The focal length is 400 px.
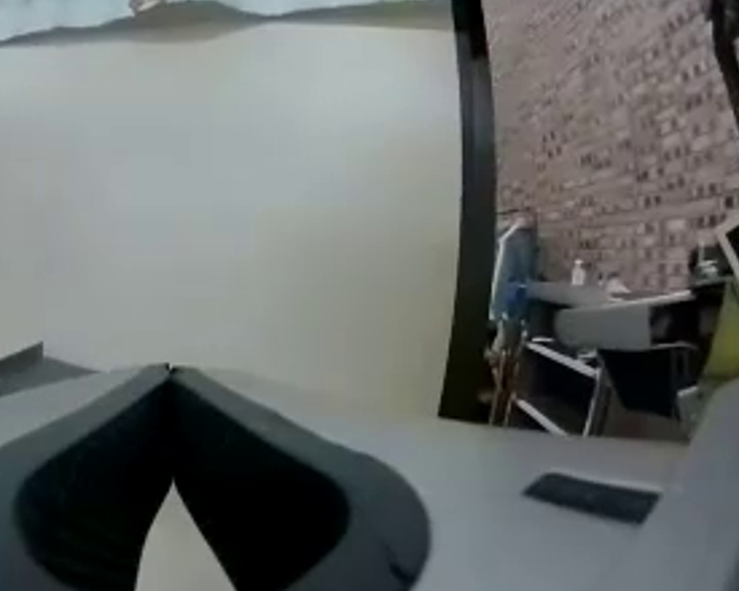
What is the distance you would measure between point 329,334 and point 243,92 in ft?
0.808

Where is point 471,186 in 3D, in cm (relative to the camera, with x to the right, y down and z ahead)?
(9.7, -9.4, 39.1)

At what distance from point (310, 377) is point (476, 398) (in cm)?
15.3

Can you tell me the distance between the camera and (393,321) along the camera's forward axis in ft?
1.294

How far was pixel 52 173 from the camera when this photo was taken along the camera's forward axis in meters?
0.331

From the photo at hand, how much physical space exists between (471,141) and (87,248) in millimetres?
397

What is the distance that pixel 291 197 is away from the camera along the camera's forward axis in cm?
37.0

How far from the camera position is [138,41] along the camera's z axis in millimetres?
328

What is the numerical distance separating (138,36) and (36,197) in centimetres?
22.4

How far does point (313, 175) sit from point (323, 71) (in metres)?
0.106

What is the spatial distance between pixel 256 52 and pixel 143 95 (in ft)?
0.429

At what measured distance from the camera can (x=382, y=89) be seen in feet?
1.219

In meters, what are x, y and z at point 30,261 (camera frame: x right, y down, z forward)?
(-0.354, -0.013, 0.340)

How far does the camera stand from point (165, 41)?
0.333m

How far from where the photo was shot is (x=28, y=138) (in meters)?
0.321

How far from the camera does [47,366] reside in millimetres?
337

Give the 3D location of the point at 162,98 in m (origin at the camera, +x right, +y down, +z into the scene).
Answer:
(-0.199, -0.197, 0.341)

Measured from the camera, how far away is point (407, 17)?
366 millimetres
